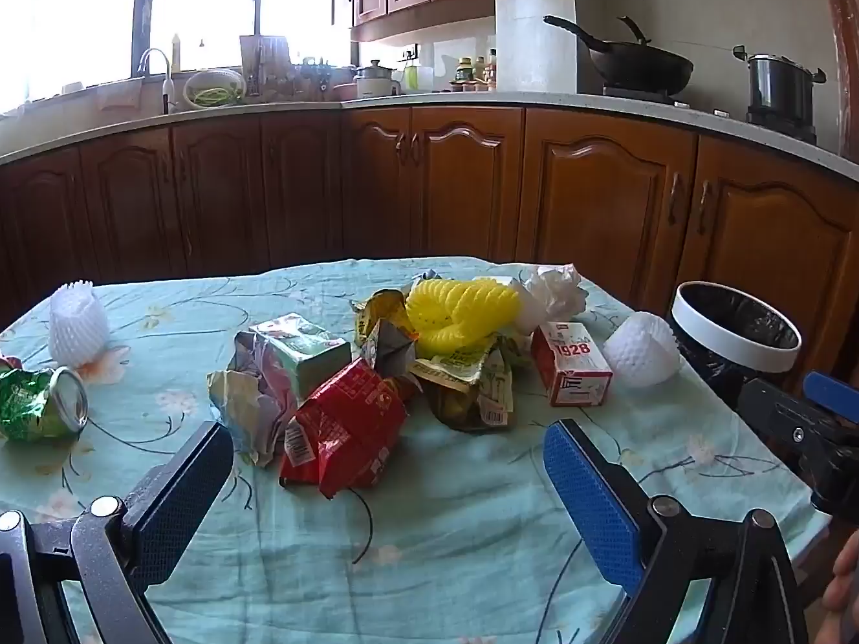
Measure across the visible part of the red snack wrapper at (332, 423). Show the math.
True span ≈ 5.7 cm
Endpoints: (301, 407), (389, 454)
Span in pixels = √((389 - 301)² + (454 - 407)²) = 100 px
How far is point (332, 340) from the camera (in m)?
0.306
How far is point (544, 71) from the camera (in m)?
1.070
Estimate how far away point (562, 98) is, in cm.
78.1
